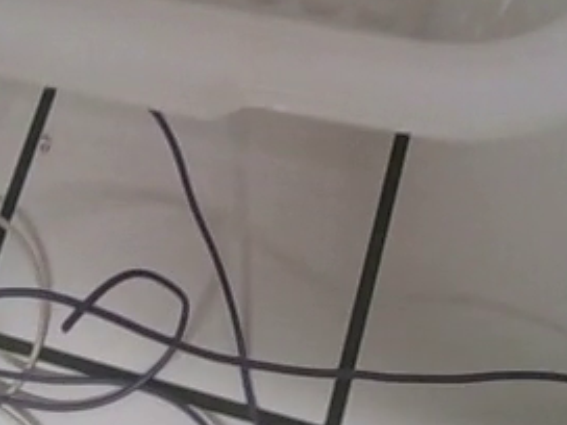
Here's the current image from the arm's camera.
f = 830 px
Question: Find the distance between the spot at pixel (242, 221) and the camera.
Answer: 218 mm

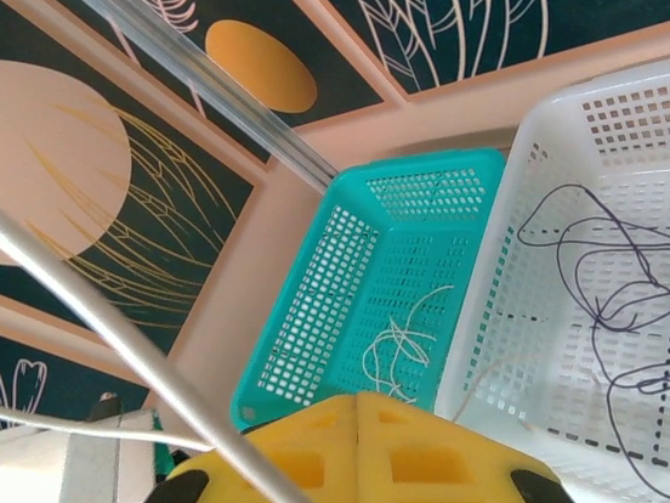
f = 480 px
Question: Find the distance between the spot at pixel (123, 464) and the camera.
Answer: 134 mm

